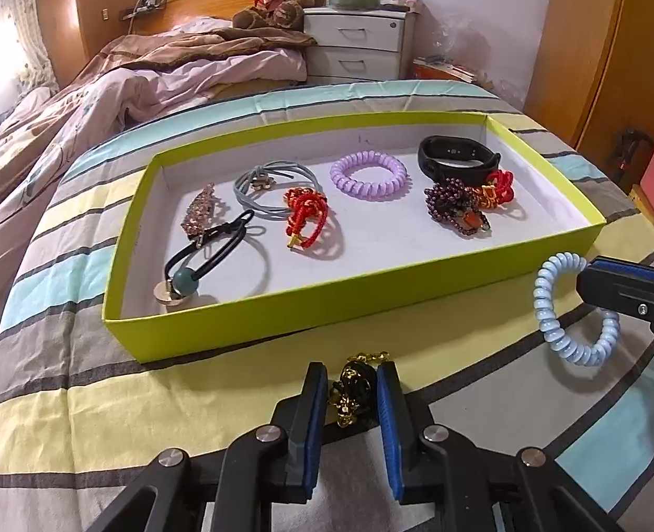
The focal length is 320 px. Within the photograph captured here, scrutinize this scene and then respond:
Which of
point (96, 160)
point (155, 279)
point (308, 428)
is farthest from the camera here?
point (96, 160)

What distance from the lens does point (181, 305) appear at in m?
0.150

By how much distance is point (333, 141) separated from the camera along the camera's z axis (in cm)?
23.3

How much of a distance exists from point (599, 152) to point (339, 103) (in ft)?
2.893

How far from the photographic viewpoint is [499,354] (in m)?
0.130

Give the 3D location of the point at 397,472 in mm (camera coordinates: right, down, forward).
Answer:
(16, 50, 66)

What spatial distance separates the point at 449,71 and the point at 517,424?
1520 millimetres

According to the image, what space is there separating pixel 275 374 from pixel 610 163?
43.13 inches

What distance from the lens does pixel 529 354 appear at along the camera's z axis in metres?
0.128

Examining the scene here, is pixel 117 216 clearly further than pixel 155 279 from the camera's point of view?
Yes

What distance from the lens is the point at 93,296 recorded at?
156mm

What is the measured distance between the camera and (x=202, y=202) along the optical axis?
19.7cm

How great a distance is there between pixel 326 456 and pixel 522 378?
3.71 inches

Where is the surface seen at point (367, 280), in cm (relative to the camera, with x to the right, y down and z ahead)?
(1.5, 0.5, 12.2)

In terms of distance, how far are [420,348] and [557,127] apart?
3.753 ft

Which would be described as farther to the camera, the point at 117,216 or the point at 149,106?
the point at 149,106

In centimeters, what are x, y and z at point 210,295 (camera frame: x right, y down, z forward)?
(-5.9, 1.4, 15.4)

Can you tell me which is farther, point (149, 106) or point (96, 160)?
point (149, 106)

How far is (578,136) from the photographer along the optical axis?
681 mm

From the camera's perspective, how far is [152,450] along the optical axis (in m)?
0.103

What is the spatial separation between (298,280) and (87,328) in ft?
0.409

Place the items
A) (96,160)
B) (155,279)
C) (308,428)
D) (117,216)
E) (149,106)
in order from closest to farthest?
(308,428)
(155,279)
(117,216)
(96,160)
(149,106)

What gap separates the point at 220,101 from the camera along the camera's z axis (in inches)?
13.34
